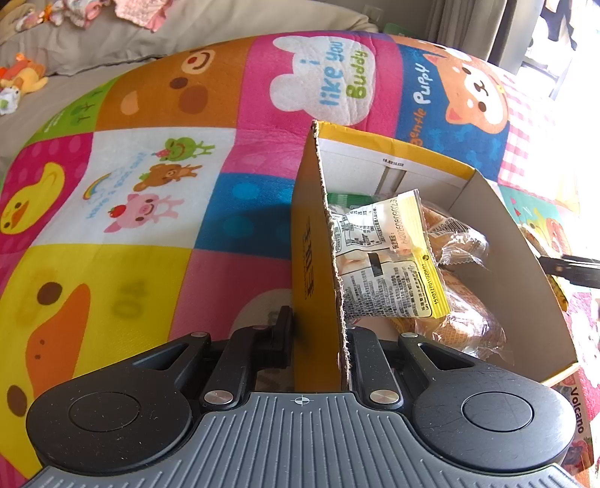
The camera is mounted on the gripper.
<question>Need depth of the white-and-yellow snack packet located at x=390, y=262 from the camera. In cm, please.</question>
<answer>14.3 cm</answer>
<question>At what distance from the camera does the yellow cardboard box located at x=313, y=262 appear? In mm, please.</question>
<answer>121 mm</answer>
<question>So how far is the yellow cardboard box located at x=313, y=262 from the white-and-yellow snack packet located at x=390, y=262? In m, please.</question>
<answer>0.047 m</answer>
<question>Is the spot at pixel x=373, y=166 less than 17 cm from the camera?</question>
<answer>no</answer>
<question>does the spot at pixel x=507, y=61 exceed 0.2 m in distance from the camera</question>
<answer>yes</answer>
